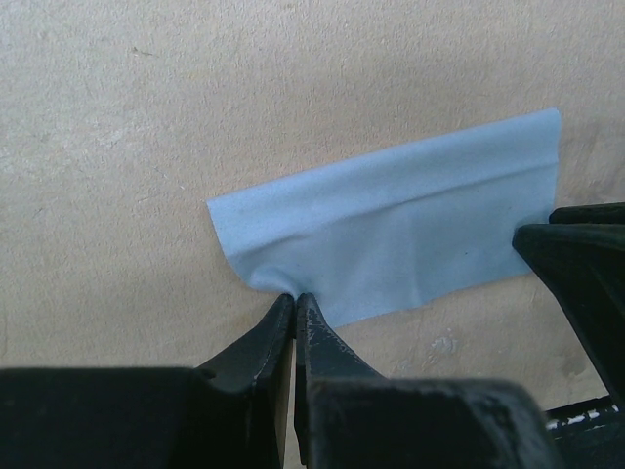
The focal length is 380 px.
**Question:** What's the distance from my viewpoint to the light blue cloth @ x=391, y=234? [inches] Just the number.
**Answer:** 6.0

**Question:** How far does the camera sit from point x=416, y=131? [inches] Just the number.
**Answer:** 5.7

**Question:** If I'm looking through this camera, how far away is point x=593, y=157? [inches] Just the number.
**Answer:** 6.3

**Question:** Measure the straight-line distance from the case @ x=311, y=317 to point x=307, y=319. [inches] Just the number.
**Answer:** Case not found.

